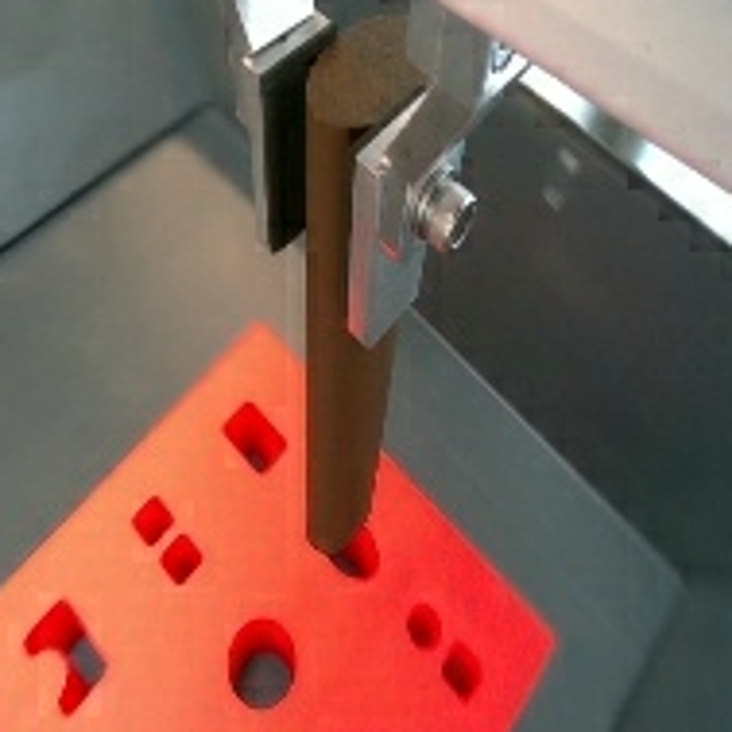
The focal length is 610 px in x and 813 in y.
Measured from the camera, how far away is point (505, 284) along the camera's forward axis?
1.425 feet

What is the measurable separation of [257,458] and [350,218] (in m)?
0.279

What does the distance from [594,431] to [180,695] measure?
0.295 m

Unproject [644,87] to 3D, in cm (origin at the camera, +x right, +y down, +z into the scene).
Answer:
(2.9, -2.2, 6.7)

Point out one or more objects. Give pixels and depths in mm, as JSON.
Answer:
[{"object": "peg", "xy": [346, 389], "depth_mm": 184}]

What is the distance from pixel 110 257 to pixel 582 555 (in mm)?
391

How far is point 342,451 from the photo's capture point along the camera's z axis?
20.6cm

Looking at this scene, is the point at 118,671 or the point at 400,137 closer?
the point at 400,137

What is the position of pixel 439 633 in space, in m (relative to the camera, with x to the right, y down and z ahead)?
(0.040, 0.109, 0.333)

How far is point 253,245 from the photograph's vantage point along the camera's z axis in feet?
1.633

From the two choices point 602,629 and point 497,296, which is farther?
point 497,296

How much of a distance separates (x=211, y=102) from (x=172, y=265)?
0.151 metres

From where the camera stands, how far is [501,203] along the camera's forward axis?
41.7 centimetres

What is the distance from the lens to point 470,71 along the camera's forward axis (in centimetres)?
10.2

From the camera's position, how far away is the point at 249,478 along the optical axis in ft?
1.161

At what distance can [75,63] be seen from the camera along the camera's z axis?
488mm

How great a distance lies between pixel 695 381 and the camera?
375 mm

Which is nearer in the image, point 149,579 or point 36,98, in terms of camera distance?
point 149,579
